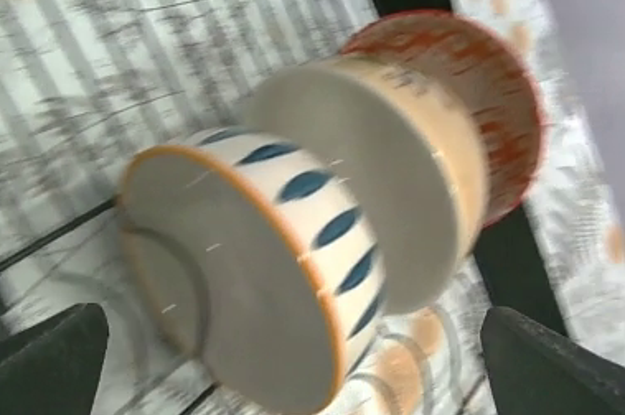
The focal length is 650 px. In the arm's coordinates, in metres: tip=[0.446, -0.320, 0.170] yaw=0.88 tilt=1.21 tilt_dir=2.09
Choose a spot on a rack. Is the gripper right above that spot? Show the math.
Rack: pixel (188, 22)
Spot straight below the gripper: (44, 339)
Gap right in the image ≈ 0.055 m
Gap up in the image ≈ 0.153 m
Image right, in the arm's axes = (cos(yaw), sin(yaw)) = (cos(0.88), sin(0.88)) = (0.637, 0.771)
Image up, in the arm's axes = (-sin(yaw), cos(yaw)) = (-0.771, 0.637)
Move = gap right × image right + gap up × image up = 0.055 × (0.637, 0.771) + 0.153 × (-0.771, 0.637) = (-0.083, 0.140) m
Goal = tip + move = (0.446, -0.320) + (-0.083, 0.140) = (0.363, -0.180) m
Length of the move = √((-0.083)² + 0.140²) = 0.163 m
Lined up (within 0.02 m)? 0.163 ≥ 0.02, so no
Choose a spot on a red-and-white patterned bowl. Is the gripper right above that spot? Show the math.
Red-and-white patterned bowl: pixel (446, 46)
Spot straight below the gripper: (44, 339)
Gap right in the image ≈ 0.136 m
Gap up in the image ≈ 0.135 m
Image right, in the arm's axes = (cos(yaw), sin(yaw)) = (cos(0.88), sin(0.88)) = (0.637, 0.771)
Image up, in the arm's axes = (-sin(yaw), cos(yaw)) = (-0.771, 0.637)
Move = gap right × image right + gap up × image up = 0.136 × (0.637, 0.771) + 0.135 × (-0.771, 0.637) = (-0.017, 0.191) m
Goal = tip + move = (0.446, -0.320) + (-0.017, 0.191) = (0.429, -0.129) m
Length of the move = √((-0.017)² + 0.191²) = 0.192 m
Lined up (within 0.02 m)? 0.192 ≥ 0.02, so no
